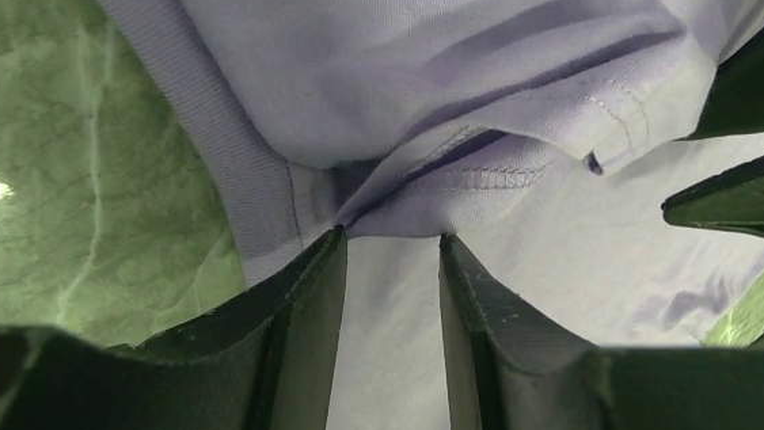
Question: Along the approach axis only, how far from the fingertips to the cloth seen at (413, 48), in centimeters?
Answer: 4

